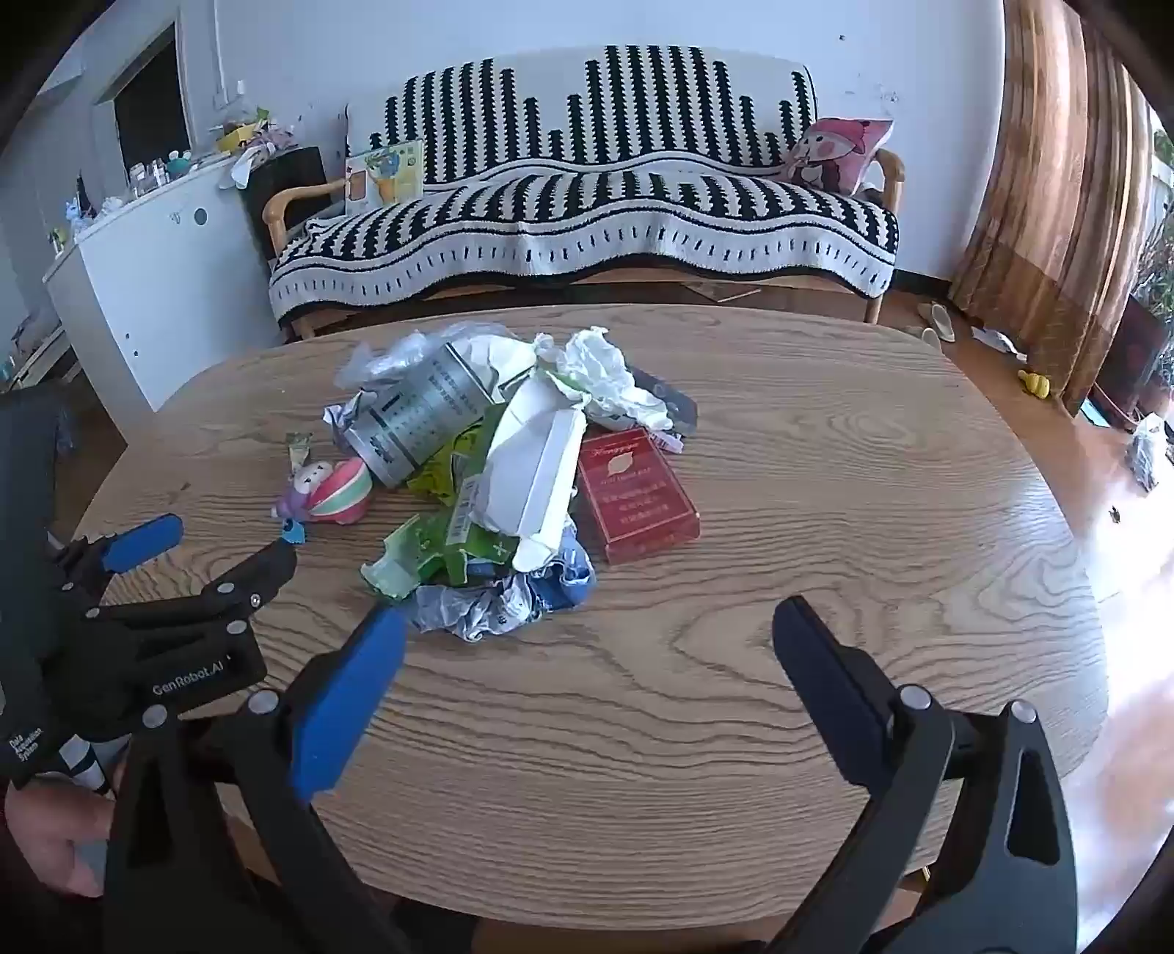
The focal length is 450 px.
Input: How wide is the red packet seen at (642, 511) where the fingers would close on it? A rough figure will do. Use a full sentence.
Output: The red packet seen at (642, 511) measures 6 centimetres across.
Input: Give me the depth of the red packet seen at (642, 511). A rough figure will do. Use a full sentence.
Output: The distance between the lens and the red packet seen at (642, 511) is 26 centimetres.
